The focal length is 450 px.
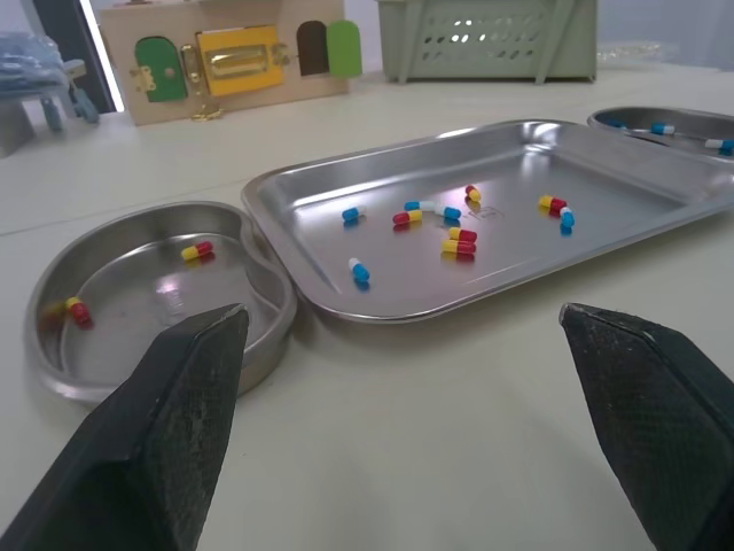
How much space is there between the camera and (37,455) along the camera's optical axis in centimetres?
15.7

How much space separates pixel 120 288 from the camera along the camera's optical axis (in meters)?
0.261

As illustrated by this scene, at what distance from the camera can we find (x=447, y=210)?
0.994ft

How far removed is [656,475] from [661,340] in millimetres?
21

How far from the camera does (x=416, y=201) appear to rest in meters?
0.328

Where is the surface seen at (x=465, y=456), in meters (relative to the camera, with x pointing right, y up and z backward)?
(0.031, -0.061, -0.149)

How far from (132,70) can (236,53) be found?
0.136 meters

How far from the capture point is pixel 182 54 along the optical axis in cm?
58.8

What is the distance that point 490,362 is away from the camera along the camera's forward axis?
0.609 ft

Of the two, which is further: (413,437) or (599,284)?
(599,284)

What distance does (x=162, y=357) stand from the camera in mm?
70

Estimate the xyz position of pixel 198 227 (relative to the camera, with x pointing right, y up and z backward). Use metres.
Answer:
(-0.116, 0.030, -0.304)

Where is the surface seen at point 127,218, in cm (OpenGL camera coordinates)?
(-15.5, 3.4, -28.5)

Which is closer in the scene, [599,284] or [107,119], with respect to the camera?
[599,284]

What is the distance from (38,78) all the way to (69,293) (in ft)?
1.386

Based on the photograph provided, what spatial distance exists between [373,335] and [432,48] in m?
0.620

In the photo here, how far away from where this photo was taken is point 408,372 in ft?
0.599

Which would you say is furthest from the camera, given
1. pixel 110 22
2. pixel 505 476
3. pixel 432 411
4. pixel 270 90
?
pixel 270 90

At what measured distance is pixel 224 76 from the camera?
0.610 meters

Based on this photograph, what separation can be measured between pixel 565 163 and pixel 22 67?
595 mm

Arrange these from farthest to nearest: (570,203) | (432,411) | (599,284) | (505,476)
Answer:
(570,203), (599,284), (432,411), (505,476)

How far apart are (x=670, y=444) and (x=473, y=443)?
0.303ft
